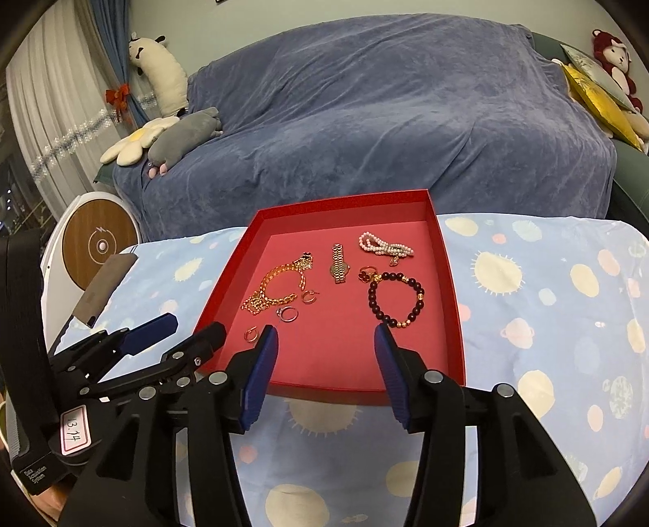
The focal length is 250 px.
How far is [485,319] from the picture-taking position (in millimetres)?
207

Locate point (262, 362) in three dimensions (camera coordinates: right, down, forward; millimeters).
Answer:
(-24, 39, 91)

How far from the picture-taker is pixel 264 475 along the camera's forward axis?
15.2 cm

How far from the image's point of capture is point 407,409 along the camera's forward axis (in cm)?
6.4

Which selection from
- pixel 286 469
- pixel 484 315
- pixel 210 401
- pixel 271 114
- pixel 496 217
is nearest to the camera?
pixel 210 401

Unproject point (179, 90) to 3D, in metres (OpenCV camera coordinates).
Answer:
(-0.988, -1.178, 1.194)

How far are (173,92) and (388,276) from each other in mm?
1865

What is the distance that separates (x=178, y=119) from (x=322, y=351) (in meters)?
1.498

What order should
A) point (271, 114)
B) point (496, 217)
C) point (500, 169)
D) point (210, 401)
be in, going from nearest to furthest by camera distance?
point (210, 401)
point (496, 217)
point (500, 169)
point (271, 114)

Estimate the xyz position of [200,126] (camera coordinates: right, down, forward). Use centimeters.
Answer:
(-61.9, -68.1, 100.7)

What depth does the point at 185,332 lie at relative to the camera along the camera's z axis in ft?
0.929

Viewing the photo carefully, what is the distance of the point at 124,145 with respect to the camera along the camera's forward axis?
90.9cm

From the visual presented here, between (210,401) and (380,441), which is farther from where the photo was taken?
(380,441)

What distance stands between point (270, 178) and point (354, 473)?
2.664 feet

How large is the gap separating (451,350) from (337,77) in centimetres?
110.7

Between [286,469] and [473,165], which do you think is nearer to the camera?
[286,469]

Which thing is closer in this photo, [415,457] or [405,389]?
[405,389]

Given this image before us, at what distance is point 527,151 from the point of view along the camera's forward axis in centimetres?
52.2

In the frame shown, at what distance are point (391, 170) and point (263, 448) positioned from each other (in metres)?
0.715

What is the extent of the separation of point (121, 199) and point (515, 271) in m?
1.460

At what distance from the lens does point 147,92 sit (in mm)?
1211

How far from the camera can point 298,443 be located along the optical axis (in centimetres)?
17.1

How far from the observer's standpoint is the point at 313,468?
15.3cm
